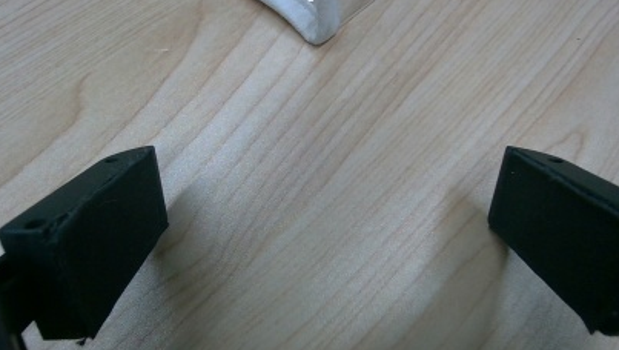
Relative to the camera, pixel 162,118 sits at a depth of 10.6 centimeters.
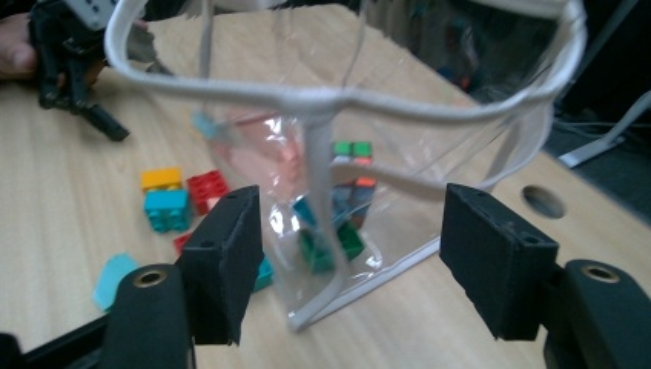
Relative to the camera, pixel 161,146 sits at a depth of 35.3 centimeters.
